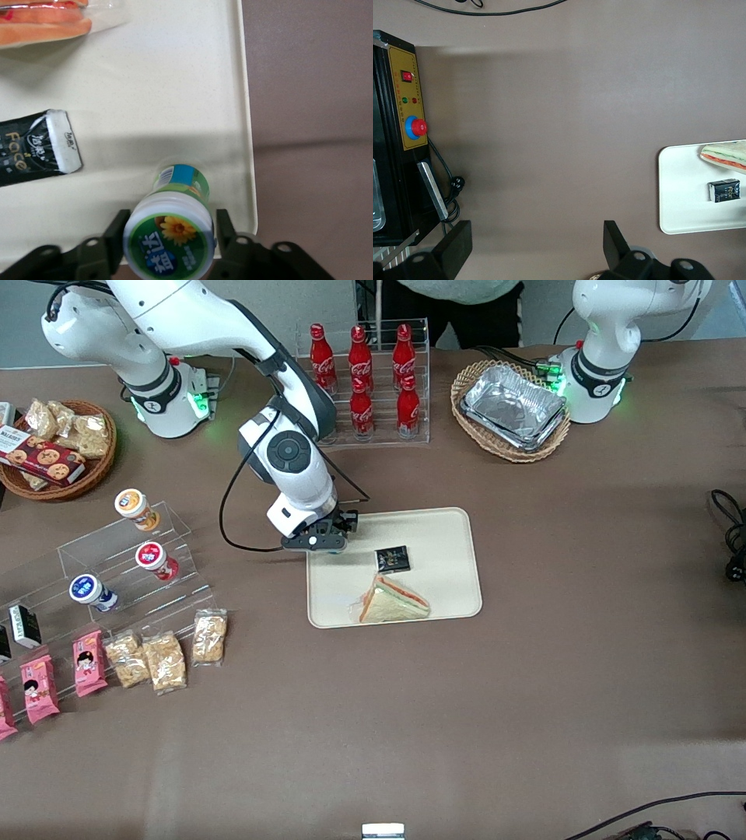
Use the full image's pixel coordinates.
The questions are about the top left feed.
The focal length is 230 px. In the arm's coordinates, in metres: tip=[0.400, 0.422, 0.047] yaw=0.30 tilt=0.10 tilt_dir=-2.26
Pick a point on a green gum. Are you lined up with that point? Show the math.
Green gum: at (168, 245)
Spot straight below the gripper: (174, 217)
Error right in the picture: about 0.001 m
Error up in the picture: about -0.001 m
Picture right, in the arm's axes = (cos(yaw), sin(yaw)) = (cos(0.30), sin(0.30)) = (0.955, 0.296)
Picture up, in the arm's axes = (-sin(yaw), cos(yaw)) = (-0.296, 0.955)
Move = error right * picture right + error up * picture up = 0.001 * (0.955, 0.296) + (-0.001) * (-0.296, 0.955) = (0.001, -0.001) m
New position = tip + move = (0.400, 0.422) + (0.001, -0.001) = (0.401, 0.421) m
Length of the move = sqrt(0.001^2 + (-0.001)^2) = 0.001 m
Lined up (within 0.02 m)? 0.001 < 0.02, so yes
